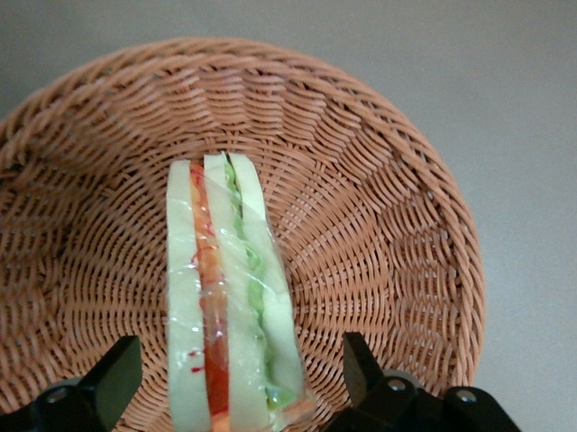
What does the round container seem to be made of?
Woven wicker

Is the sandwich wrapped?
Yes, it is in clear wrapping.

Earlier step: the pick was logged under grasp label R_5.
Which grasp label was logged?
R_5

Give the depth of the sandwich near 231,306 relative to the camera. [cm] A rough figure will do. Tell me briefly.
About 13 centimeters.

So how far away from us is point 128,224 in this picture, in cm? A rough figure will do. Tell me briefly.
I'd say 21 centimeters.

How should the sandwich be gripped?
Grip it gently by its sides so the soft bread and filling aren't squashed.

